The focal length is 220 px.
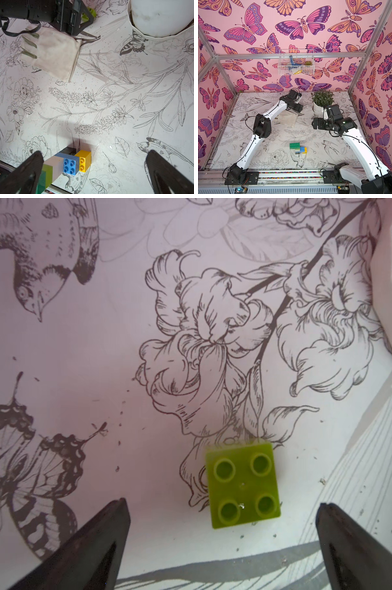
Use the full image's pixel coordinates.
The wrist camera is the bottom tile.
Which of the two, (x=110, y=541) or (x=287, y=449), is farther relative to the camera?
(x=287, y=449)

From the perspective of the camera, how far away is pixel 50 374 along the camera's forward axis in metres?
0.120

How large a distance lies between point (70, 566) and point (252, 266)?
14.6 cm

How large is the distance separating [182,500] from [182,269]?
11.6 centimetres

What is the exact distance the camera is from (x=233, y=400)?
0.386 feet

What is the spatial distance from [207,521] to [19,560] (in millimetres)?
87

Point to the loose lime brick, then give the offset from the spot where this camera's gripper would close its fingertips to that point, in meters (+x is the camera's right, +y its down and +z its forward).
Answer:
[243, 484], offset (0.008, -0.012, 0.000)

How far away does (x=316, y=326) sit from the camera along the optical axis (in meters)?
0.120

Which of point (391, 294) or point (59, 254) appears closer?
point (391, 294)

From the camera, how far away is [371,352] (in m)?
0.118

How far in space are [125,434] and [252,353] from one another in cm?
7.7

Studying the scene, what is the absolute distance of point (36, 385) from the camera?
0.120m

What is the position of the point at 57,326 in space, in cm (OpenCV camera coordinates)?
(-7.0, -3.2, 12.3)

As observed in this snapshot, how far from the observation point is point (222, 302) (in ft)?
0.401

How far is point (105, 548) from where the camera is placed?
0.083 meters

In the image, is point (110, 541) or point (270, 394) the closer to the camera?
point (110, 541)

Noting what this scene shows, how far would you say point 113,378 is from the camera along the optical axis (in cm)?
12.0

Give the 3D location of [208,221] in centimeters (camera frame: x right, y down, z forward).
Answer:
(0.8, -9.5, 12.7)
